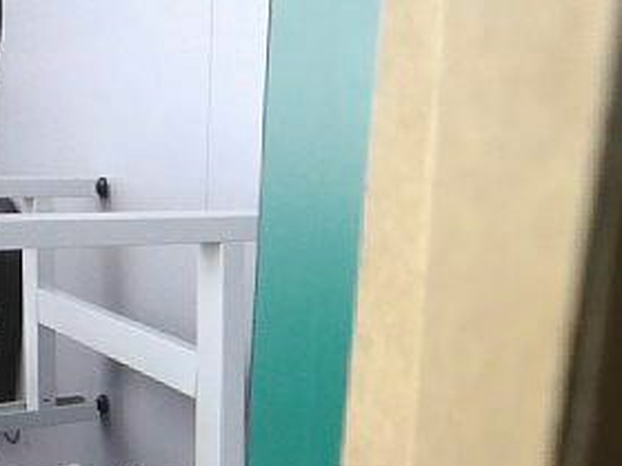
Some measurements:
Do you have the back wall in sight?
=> yep
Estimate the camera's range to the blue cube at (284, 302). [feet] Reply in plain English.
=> The camera can't see the blue cube from here.
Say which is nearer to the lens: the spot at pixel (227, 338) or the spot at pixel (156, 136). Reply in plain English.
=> The spot at pixel (227, 338) and the spot at pixel (156, 136) differ in depth, and the closer of them is the spot at pixel (227, 338).
